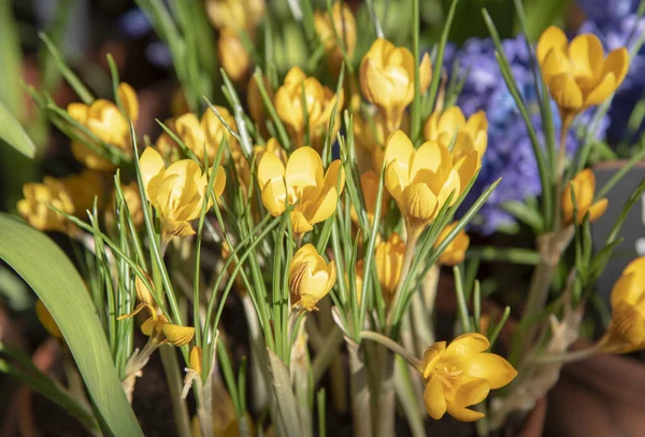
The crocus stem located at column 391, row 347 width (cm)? 0.4 cm
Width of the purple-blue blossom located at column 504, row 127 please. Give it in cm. 8.3 cm
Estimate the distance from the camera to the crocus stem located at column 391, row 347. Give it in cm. 42.1 cm
